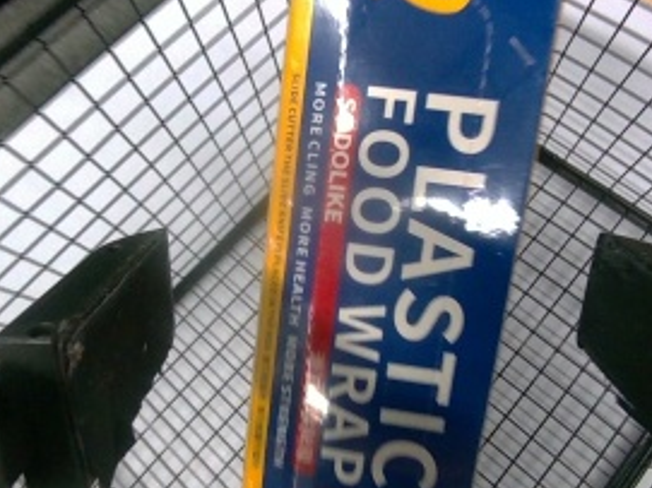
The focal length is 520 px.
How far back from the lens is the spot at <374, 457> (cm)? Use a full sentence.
From the lens, the spot at <374, 457> is about 11 cm away.

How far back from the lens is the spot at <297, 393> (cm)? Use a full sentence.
From the lens, the spot at <297, 393> is about 11 cm away.

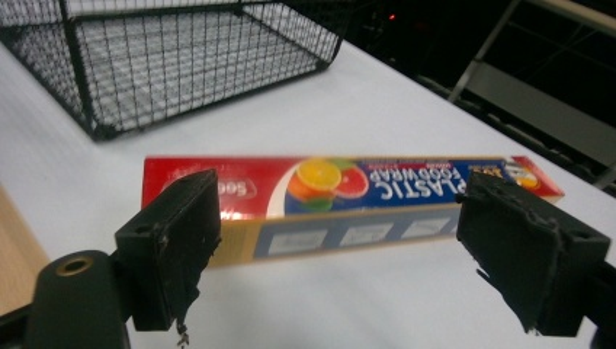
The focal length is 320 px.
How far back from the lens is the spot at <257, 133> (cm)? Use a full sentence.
From the lens, the spot at <257, 133> is about 31 cm away.

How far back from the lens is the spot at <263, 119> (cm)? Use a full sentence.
From the lens, the spot at <263, 119> is about 33 cm away.

